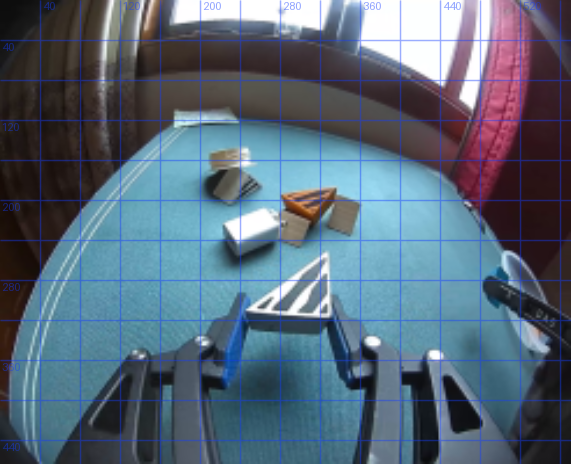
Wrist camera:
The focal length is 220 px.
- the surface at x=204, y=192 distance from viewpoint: 0.241 m
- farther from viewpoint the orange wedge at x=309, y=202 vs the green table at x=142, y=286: the orange wedge
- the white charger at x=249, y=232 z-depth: 0.181 m
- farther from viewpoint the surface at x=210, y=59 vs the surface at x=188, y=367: the surface at x=210, y=59
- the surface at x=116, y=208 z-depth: 0.195 m
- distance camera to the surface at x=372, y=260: 0.219 m
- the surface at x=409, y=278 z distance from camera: 0.211 m
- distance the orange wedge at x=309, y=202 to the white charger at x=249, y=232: 0.070 m
